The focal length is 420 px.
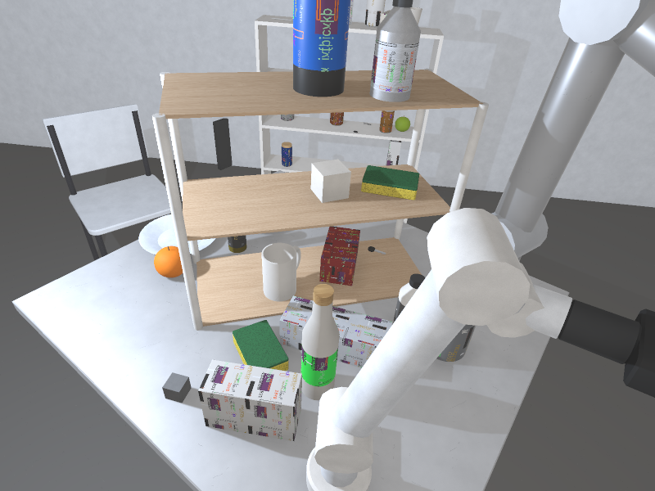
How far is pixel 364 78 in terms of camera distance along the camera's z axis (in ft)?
2.616

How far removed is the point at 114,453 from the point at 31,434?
1.123 feet

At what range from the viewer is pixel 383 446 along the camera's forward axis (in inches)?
26.45

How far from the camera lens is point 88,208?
204.9 centimetres

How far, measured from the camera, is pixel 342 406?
1.653 ft

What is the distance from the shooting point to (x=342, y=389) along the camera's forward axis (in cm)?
55.5

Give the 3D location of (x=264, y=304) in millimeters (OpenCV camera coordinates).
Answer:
(-134, 127, 901)

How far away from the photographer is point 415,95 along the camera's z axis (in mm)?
728

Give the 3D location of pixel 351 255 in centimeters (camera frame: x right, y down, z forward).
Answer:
(5.4, 2.3, 93.9)

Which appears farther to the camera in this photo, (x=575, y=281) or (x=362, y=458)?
(x=575, y=281)

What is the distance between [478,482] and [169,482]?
1.270 metres

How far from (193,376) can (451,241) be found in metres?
0.579

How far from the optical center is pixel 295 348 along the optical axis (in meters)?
0.816

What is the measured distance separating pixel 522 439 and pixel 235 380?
1.526 meters

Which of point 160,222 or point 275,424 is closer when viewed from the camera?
point 275,424

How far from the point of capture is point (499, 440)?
0.690m

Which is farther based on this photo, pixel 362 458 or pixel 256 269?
pixel 256 269
